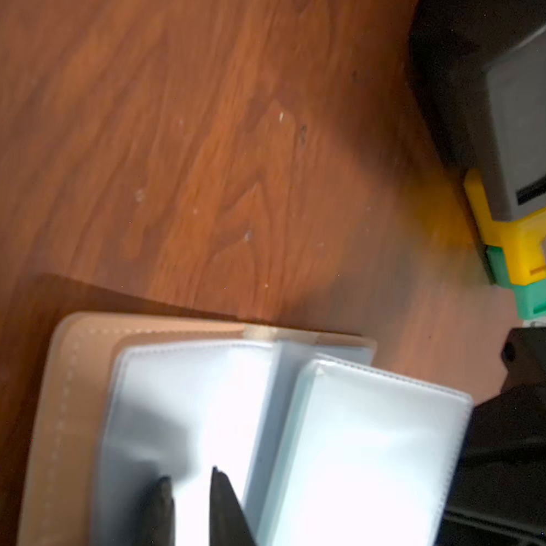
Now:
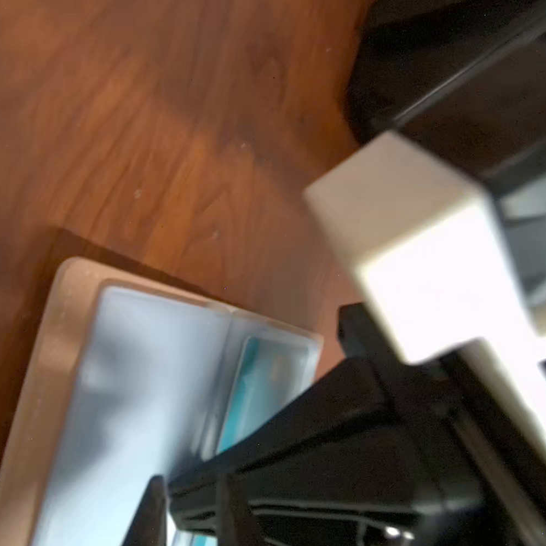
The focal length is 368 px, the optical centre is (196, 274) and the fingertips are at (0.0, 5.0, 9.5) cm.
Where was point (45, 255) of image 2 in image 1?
[8, 296]
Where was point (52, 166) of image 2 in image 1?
[10, 168]
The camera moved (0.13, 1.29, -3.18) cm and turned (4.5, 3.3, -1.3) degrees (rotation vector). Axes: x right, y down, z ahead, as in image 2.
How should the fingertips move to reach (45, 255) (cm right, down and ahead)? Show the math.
In image 1: (8, 296)
Lens distortion: small
Without the rotation = (8, 296) rotated by (-4.5, -3.3, 1.3) degrees = (-22, 322)
Parallax in x = -22 - 45 = -67 px
Pixels from centre = -22 - 196 = -218 px
Depth = (focal length * move right - pixels from centre * move ahead) / parallax = (368 * 0.13 - (-218) * (-3.18)) / (-67) = (47.84 - 693.24) / (-67) = -645.4 / (-67) = 9.6 cm
Right of the camera = (x - centre x) * depth / focal length = (45 - 196) * 9.6 / 368 = -3.9 cm
Down from the camera = (y - centre y) * depth / focal length = (255 - 274) * 9.6 / 368 = -0.5 cm
From the fingertips = (right, down, depth) - fingertips = (-3.9, -0.5, 9.6) - (0.0, 5.0, 9.5) = (-3.9, -5.5, 0.1) cm
Would closing now pinch that exact spot? no
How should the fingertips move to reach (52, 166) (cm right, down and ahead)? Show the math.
In image 1: (10, 168)
Lens distortion: small
Without the rotation = (10, 168) rotated by (-4.5, -3.3, 1.3) degrees = (-11, 191)
Parallax in x = -11 - 52 = -63 px
Pixels from centre = -11 - 196 = -207 px
Depth = (focal length * move right - pixels from centre * move ahead) / parallax = (368 * 0.13 - (-207) * (-3.18)) / (-63) = (47.84 - 658.26) / (-63) = -610.42 / (-63) = 9.7 cm
Right of the camera = (x - centre x) * depth / focal length = (52 - 196) * 9.7 / 368 = -3.8 cm
Down from the camera = (y - centre y) * depth / focal length = (166 - 274) * 9.7 / 368 = -2.8 cm
From the fingertips = (right, down, depth) - fingertips = (-3.8, -2.8, 9.7) - (0.0, 5.0, 9.5) = (-3.8, -7.8, 0.2) cm
Would closing now pinch that exact spot? no
